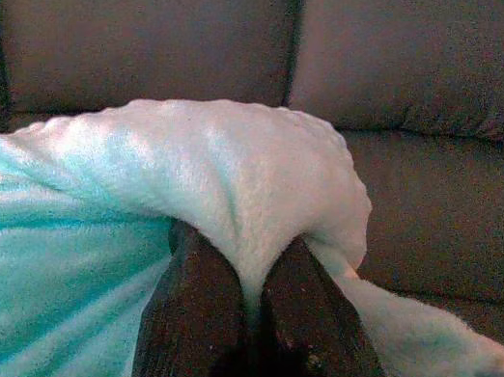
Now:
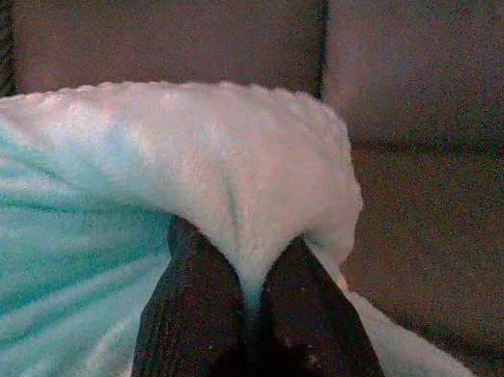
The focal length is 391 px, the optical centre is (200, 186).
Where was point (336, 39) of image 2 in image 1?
hidden
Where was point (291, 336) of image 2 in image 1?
on the gripper
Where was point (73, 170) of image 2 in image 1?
moved
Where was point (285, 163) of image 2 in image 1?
moved
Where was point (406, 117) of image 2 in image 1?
hidden
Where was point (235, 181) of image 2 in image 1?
moved
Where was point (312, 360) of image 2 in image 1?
on the gripper
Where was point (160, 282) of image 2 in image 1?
on the gripper
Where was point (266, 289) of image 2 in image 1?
on the gripper
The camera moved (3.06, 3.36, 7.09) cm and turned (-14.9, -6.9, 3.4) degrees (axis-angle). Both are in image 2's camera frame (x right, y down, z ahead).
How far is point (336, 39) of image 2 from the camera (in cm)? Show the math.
In image 1: hidden, so can't triangulate
Depth by eye ≈ 57.4 cm
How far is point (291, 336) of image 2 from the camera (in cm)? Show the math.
In image 1: it moves with the camera, so can't triangulate
Depth by eye ≈ 6.1 cm
